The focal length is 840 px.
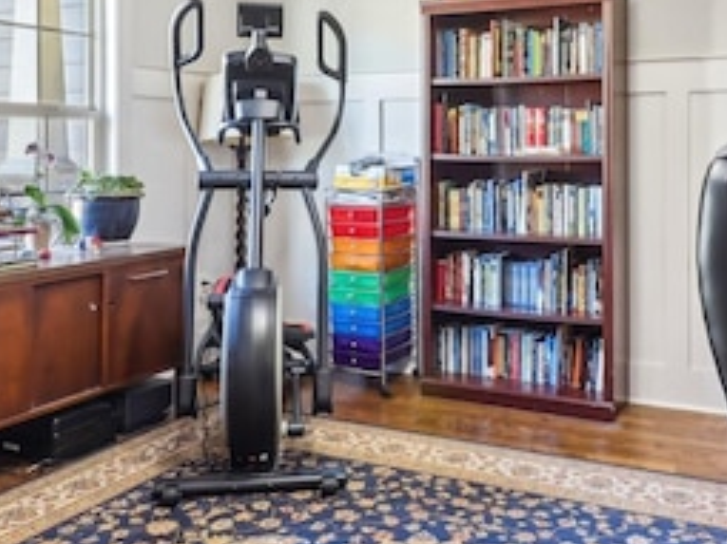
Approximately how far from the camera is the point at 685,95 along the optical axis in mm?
3469

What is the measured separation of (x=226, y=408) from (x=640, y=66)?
2.24 metres

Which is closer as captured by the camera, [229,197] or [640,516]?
[640,516]

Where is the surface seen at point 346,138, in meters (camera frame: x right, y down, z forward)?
(-0.08, -0.72, 4.39)

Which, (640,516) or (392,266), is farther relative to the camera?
(392,266)

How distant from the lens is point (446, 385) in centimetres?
384

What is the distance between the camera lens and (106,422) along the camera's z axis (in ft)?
11.0

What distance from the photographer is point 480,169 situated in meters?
4.03

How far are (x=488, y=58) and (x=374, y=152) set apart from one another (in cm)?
85

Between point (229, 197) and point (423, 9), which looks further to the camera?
point (229, 197)

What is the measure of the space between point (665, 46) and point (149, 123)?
7.93 feet

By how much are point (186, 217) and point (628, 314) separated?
2.21 metres

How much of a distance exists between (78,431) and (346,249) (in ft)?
4.74

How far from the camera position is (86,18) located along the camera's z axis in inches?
150

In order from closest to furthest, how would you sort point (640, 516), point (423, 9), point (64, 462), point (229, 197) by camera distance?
1. point (640, 516)
2. point (64, 462)
3. point (423, 9)
4. point (229, 197)

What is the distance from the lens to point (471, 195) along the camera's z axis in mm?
3847

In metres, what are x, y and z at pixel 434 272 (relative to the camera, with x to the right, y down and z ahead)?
(0.34, -0.02, 3.94)

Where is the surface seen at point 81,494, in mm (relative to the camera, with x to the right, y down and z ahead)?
(-901, 699, 2897)

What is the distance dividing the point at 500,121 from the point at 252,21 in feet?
4.08

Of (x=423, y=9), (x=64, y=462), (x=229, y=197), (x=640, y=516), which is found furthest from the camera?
(x=229, y=197)

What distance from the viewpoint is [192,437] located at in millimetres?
3425

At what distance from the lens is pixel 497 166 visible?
13.1 feet

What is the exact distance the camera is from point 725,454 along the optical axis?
3103mm
